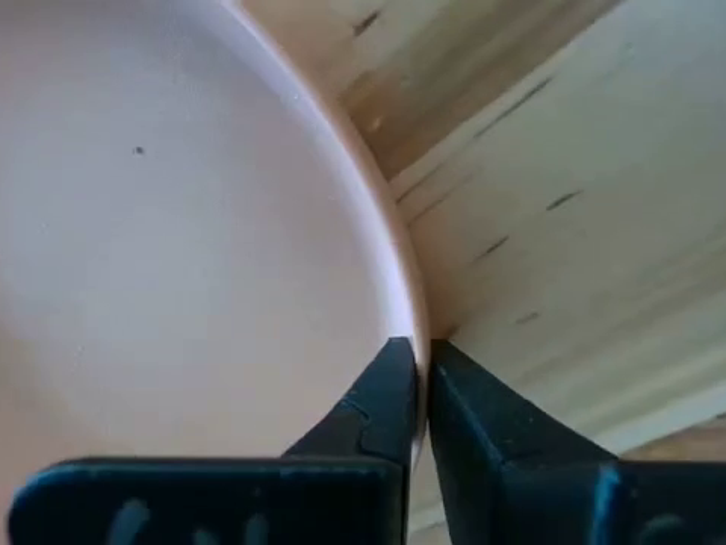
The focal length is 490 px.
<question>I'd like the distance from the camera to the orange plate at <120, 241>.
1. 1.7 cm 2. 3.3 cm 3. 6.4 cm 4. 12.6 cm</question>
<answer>4. 12.6 cm</answer>
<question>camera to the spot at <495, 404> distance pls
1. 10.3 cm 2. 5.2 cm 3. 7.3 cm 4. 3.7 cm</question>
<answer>3. 7.3 cm</answer>
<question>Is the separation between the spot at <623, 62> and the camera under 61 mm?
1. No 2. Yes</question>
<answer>1. No</answer>
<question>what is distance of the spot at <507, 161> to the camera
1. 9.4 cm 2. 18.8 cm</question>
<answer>1. 9.4 cm</answer>
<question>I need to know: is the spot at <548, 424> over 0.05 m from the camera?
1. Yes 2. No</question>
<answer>1. Yes</answer>
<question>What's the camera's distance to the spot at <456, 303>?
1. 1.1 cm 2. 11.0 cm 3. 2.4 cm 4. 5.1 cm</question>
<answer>2. 11.0 cm</answer>
